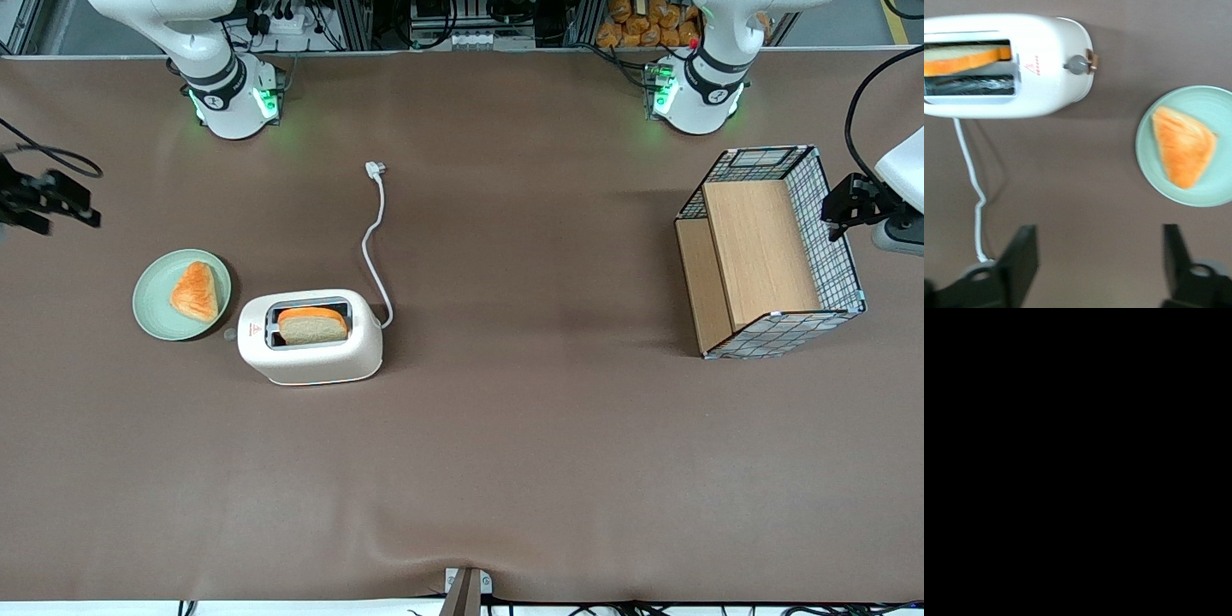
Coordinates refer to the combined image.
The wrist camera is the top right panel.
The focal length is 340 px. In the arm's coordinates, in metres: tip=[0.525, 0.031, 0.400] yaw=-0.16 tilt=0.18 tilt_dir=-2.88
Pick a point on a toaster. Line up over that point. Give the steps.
Toaster: pixel (998, 67)
Spot straight below the gripper: (1158, 100)
Offset right in the picture ≈ -0.186 m
Offset up in the picture ≈ 0.062 m
Picture right, in the arm's axes = (cos(yaw), sin(yaw)) = (cos(-0.16), sin(-0.16)) = (0.987, -0.159)
Picture up, in the arm's axes = (-sin(yaw), cos(yaw)) = (0.159, 0.987)
Move = offset right · picture right + offset up · picture up = -0.186 · (0.987, -0.159) + 0.062 · (0.159, 0.987) = (-0.174, 0.091) m
Target = tip + move = (0.525, 0.031) + (-0.174, 0.091) = (0.351, 0.122) m
Distance to move = √((-0.174)² + 0.091²) = 0.196 m
Lined up to begin with (within 0.02 m)? 0.196 ≥ 0.02, so no
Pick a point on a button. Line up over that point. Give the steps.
Button: pixel (1075, 64)
Spot straight below the gripper: (1158, 100)
Offset right in the picture ≈ -0.091 m
Offset up in the picture ≈ 0.063 m
Picture right, in the arm's axes = (cos(yaw), sin(yaw)) = (cos(-0.16), sin(-0.16)) = (0.987, -0.159)
Picture up, in the arm's axes = (-sin(yaw), cos(yaw)) = (0.159, 0.987)
Move = offset right · picture right + offset up · picture up = -0.091 · (0.987, -0.159) + 0.063 · (0.159, 0.987) = (-0.080, 0.077) m
Target = tip + move = (0.525, 0.031) + (-0.080, 0.077) = (0.445, 0.108) m
Distance to move = √((-0.080)² + 0.077²) = 0.111 m
Lined up to begin with (within 0.02 m)? 0.111 ≥ 0.02, so no
